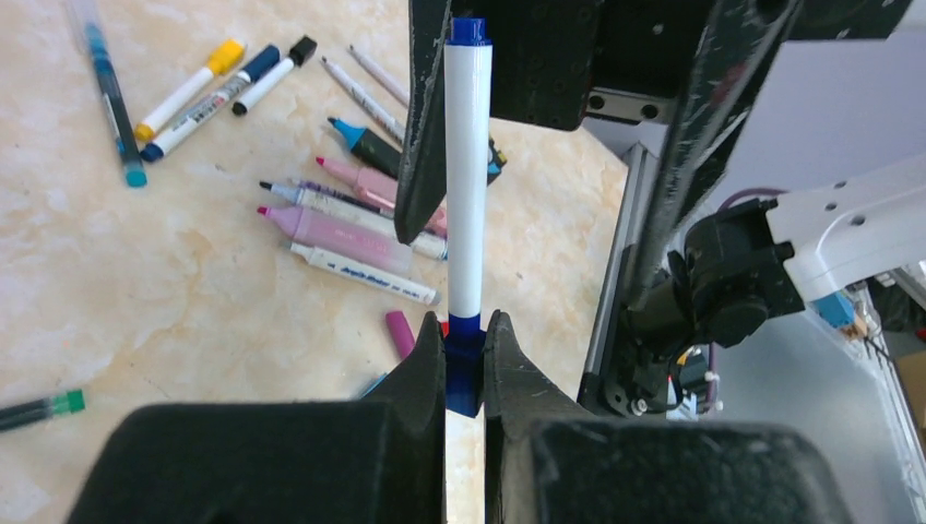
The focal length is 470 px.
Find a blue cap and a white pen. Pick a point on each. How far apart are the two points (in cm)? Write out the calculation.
Blue cap: pixel (467, 27), depth ≈ 9.3 cm
White pen: pixel (319, 257), depth ≈ 29.6 cm
Gap across the image ≈ 10.4 cm
Depth gap = 29.6 - 9.3 = 20.3 cm
Distance = √(gap across the image² + depth gap²) = √(10.4² + 20.3²) = 22.8 cm
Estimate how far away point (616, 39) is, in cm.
16.5
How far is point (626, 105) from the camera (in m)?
0.176
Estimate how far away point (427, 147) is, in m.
0.141
